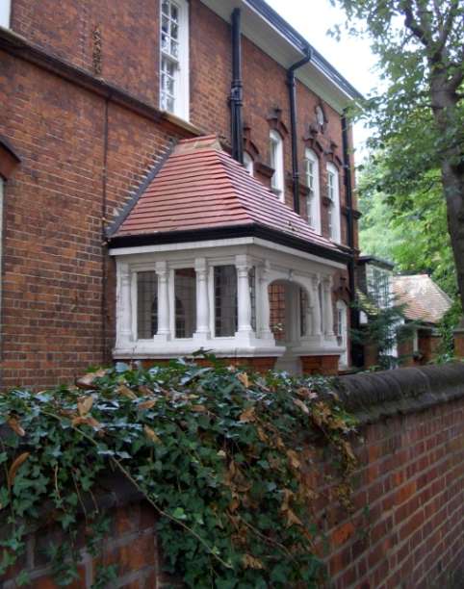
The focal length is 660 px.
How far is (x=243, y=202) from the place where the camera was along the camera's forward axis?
9.00 m

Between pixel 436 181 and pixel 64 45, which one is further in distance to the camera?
pixel 436 181

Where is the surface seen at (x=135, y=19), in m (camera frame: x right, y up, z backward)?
(-1.44, 4.09, -9.77)

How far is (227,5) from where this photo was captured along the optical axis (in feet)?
39.4

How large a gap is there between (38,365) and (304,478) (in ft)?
18.0

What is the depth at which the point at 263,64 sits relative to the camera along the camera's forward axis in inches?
544

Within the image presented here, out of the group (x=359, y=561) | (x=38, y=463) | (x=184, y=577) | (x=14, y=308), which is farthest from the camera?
(x=14, y=308)

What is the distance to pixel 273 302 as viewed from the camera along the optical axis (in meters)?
12.4

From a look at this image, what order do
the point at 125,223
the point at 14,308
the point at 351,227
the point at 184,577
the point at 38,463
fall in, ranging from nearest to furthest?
the point at 38,463 → the point at 184,577 → the point at 14,308 → the point at 125,223 → the point at 351,227

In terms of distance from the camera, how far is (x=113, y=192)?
9148mm

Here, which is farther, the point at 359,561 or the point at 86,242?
the point at 86,242

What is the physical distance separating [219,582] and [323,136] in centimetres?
1604

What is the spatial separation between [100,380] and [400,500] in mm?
2560

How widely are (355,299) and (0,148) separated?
12.7m

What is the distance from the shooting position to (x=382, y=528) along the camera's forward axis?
12.5 feet

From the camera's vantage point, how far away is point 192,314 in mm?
10617

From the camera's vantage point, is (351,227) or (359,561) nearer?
(359,561)

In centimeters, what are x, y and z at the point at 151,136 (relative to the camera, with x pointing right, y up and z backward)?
(-123, 242, -1004)

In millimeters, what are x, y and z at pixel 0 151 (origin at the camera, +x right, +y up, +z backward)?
(-2574, 1590, -7297)

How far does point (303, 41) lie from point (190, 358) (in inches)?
524

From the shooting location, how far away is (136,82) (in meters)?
9.70

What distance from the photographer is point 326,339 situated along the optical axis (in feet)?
36.9

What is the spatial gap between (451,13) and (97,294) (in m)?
6.88
